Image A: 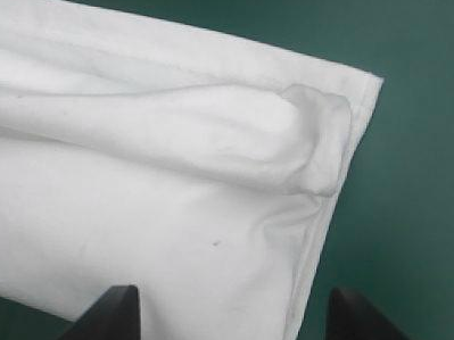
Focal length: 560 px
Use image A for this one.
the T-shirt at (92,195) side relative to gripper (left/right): left
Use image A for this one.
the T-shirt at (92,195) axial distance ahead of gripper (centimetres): 13
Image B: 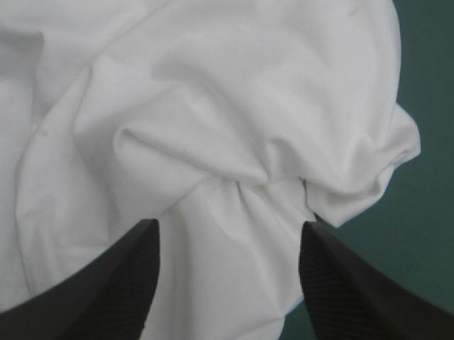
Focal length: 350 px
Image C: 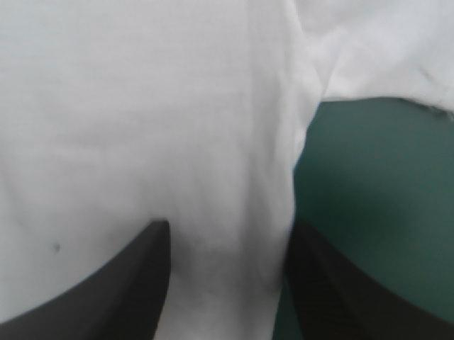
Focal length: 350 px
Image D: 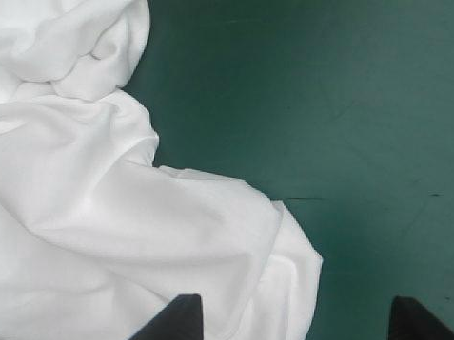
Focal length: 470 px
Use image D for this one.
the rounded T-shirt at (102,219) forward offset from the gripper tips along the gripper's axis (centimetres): 14
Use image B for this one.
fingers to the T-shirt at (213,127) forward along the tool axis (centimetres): 11
